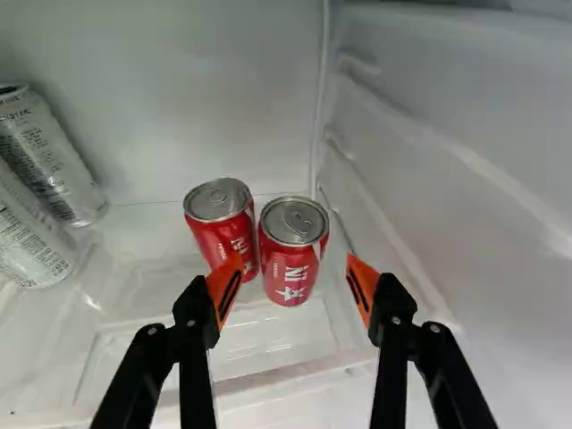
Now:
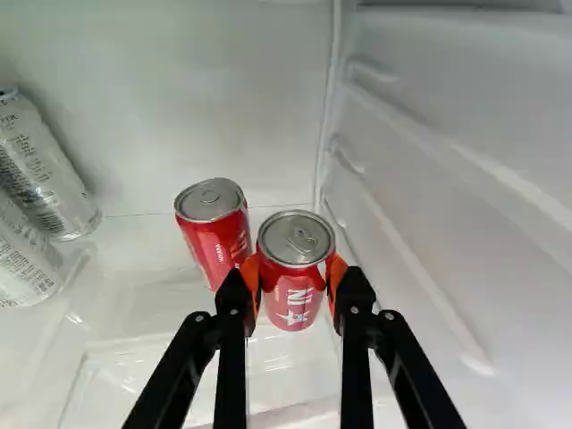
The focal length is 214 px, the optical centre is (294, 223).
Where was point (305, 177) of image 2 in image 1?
[300, 166]
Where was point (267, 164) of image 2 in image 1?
[264, 153]
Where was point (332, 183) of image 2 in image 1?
[327, 171]
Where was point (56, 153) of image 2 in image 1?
[66, 145]
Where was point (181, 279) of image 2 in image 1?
[185, 265]
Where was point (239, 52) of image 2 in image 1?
[235, 46]
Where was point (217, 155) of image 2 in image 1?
[216, 145]
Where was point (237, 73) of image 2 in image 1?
[233, 66]
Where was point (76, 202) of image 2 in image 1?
[86, 191]
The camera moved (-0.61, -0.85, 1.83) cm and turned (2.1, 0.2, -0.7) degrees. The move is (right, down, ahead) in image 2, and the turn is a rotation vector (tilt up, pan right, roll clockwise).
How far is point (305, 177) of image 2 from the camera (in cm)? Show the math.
Same point in image 1: (300, 166)
Lens distortion: small
Without the rotation = (300, 166) rotated by (-2.1, -0.2, 0.7) degrees = (300, 174)
Shift in x = 300 - 305 = -5 px, too small to triangulate
Depth ≈ 33.9 cm
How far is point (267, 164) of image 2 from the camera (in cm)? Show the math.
Same point in image 1: (264, 153)
Lens distortion: small
Without the rotation = (264, 153) rotated by (-2.1, -0.2, 0.7) degrees = (264, 161)
Shift in x = 264 - 267 = -3 px, too small to triangulate
Depth ≈ 30.9 cm
